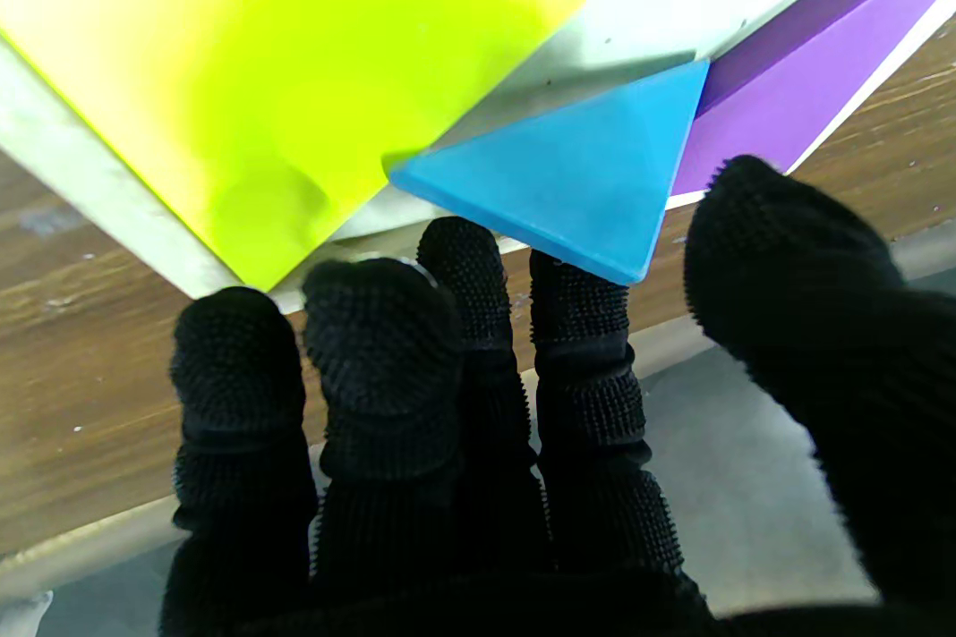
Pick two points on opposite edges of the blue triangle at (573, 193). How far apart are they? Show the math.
Actual size: about 3.2 cm
Edge pixels: (546, 113), (603, 278)
Size in pixels = sqrt((603 - 546)^2 + (278 - 113)^2) = 175 px
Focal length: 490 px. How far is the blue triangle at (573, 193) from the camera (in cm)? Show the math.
Depth = focal length * actual size / size in pixels = 490 * 3.2 / 175 = 9.0 cm
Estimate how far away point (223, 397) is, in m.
0.081
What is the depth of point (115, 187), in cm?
6.8
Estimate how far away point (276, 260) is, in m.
0.098
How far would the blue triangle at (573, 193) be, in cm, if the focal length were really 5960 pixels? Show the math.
Depth = focal length * actual size / size in pixels = 5960 * 3.2 / 175 = 109.0 cm
